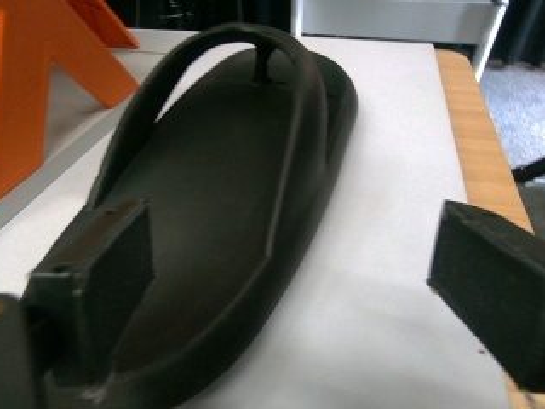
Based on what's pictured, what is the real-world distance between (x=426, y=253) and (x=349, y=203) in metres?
0.044

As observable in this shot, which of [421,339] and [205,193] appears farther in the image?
[205,193]

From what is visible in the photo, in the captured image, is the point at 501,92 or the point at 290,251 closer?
the point at 290,251

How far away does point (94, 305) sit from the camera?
0.064 metres

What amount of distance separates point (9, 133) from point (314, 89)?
15.1 cm

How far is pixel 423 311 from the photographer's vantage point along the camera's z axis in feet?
0.480

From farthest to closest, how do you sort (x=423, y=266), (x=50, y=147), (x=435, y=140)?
(x=435, y=140), (x=50, y=147), (x=423, y=266)

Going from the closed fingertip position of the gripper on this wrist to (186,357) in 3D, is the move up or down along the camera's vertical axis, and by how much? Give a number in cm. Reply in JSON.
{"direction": "down", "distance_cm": 3.9}

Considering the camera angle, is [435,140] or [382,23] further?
[382,23]

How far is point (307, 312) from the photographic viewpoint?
0.145 meters

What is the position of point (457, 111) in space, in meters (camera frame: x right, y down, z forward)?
(0.150, -0.076, 0.307)

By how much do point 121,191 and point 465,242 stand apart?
0.144 meters

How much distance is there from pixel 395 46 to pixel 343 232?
272 mm

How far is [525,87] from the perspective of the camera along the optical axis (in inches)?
65.24

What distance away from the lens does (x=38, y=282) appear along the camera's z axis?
6.1 cm

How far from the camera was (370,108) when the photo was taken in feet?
0.904

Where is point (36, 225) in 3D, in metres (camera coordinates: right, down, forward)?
(-0.119, 0.011, 0.180)

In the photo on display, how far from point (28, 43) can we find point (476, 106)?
0.321m

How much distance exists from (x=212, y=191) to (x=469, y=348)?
0.120 metres

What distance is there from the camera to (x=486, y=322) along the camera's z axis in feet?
0.268

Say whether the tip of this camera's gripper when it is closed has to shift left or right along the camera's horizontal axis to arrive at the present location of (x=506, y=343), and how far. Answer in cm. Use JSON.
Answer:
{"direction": "right", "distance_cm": 4.4}

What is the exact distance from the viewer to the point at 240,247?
0.478 ft

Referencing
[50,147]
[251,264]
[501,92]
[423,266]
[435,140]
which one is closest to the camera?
[251,264]

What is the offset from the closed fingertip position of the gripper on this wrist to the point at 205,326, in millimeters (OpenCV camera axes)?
(-25, 32, 3)

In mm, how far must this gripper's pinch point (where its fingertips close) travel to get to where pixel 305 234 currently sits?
41

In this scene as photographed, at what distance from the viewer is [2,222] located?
0.582 ft

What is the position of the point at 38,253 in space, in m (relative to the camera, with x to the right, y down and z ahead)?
(-0.109, 0.023, 0.166)
